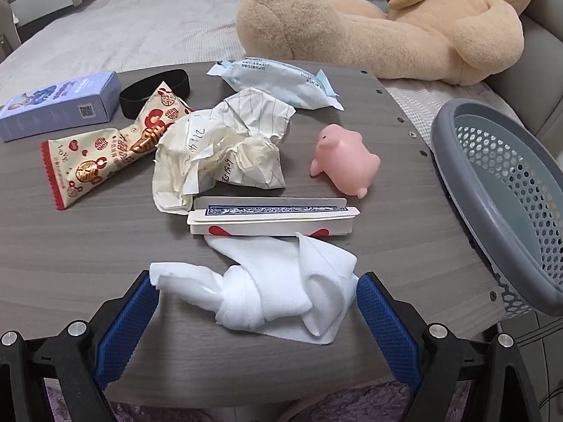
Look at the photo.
larger camera distance the small box at (81, 101) or the pink toy at (342, 155):
small box
the pink toy at (342, 155) physical width (m):
0.041
the white plastic packet at (303, 89) or the large teddy bear farther away:
large teddy bear
